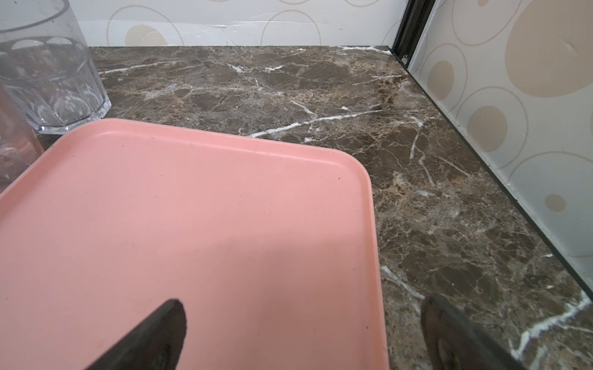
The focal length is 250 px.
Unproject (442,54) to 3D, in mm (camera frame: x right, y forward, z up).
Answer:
(232, 373, 194)

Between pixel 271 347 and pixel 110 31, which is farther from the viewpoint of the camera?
pixel 110 31

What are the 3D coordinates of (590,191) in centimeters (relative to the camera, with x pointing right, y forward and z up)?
(28.2, 22.6, -0.5)

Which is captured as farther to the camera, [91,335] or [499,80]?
[499,80]

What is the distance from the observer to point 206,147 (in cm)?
23.5

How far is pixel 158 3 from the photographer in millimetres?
341

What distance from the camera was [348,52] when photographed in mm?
372

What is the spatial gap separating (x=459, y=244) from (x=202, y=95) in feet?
0.967

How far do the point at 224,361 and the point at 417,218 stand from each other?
0.560 ft

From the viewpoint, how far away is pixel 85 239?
0.179 m

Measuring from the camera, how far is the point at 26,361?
0.459 feet

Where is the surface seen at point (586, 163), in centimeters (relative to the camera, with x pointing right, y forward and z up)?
(28.0, 22.6, 2.0)

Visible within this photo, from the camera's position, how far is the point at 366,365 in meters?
0.149

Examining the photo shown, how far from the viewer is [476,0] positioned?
0.306 metres

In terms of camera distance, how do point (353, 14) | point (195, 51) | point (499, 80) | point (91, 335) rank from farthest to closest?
1. point (353, 14)
2. point (195, 51)
3. point (499, 80)
4. point (91, 335)

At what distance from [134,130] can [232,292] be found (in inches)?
6.97

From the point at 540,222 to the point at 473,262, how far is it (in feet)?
0.523

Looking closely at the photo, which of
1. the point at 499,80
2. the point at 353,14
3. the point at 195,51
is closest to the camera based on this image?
the point at 499,80

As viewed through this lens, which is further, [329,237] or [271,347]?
[329,237]

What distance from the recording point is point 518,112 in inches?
10.95

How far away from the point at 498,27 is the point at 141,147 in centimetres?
42.3

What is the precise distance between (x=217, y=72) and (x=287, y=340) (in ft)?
0.959

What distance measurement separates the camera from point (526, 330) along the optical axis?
16.4 cm
